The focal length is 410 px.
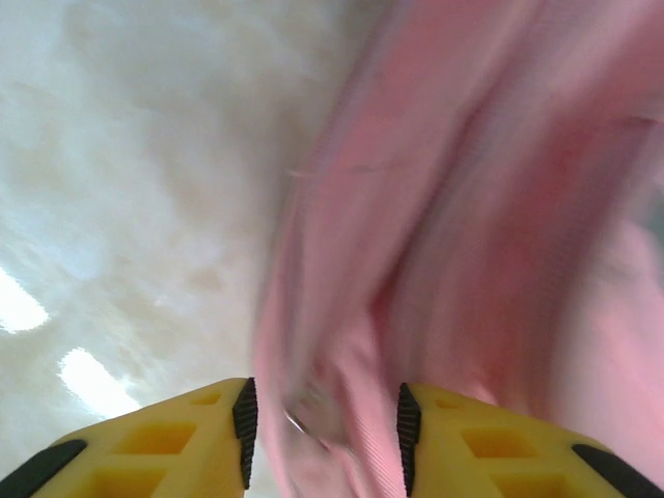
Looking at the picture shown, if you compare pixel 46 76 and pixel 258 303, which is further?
pixel 258 303

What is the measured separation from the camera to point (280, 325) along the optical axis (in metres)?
0.173

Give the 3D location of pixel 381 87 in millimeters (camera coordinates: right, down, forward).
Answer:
(22, -65, 162)

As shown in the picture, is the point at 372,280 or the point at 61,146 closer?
the point at 61,146

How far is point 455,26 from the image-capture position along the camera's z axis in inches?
6.32

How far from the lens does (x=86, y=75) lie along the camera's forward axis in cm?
13.5

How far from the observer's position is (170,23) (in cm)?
13.9

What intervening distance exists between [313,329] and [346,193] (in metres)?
0.058

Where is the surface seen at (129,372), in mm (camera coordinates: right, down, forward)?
(-77, 47, 159)

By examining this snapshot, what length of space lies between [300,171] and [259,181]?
0.017 meters

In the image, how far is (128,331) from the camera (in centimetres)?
15.6

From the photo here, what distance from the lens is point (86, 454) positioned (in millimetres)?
60

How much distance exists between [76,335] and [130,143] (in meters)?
0.074

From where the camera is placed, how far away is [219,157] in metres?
0.154

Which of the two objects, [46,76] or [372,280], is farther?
[372,280]

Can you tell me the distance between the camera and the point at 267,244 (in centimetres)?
16.7

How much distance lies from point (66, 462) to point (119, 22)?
13.5cm
